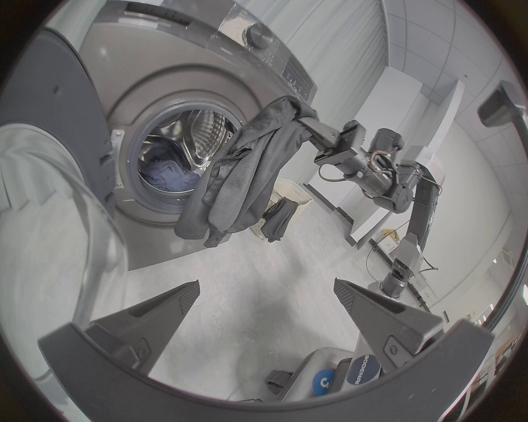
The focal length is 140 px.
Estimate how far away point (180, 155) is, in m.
0.558
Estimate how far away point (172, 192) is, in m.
0.426
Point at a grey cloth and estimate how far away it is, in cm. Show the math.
Position in the image: (277, 217)
Edges: (267, 238), (287, 198)
Size in the image = √((287 - 267)² + (238 - 198)²) = 45 px
Physical size ≈ 25.8 cm
Distance = focal length × physical size / size in the image = 140 × 25.8 / 45 = 80.3 cm
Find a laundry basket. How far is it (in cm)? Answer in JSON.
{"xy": [285, 188], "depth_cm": 113.0}
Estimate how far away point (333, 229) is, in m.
1.827
